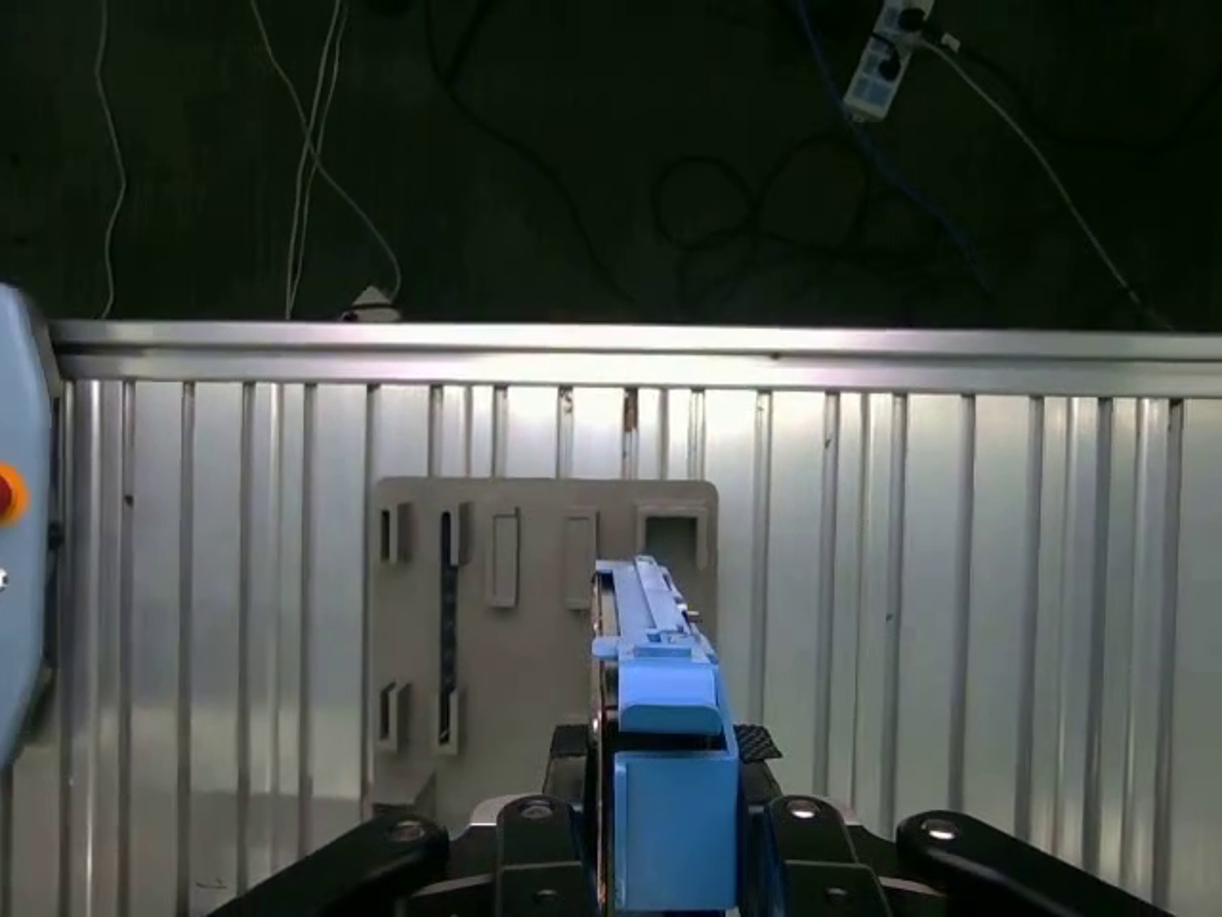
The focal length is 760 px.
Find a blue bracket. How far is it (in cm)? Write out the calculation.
Pixel: (676, 759)
Opposite edges: (620, 739), (732, 729)
Apparent size = sqrt((732 - 620)**2 + (739 - 729)**2) = 112 px
Actual size ~ 2.0 cm
Depth = focal length * actual size / apparent size = 760 * 2.0 / 112 = 13.6 cm
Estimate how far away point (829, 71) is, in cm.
126.4
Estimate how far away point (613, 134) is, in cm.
129.6
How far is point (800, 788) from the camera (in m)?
0.455
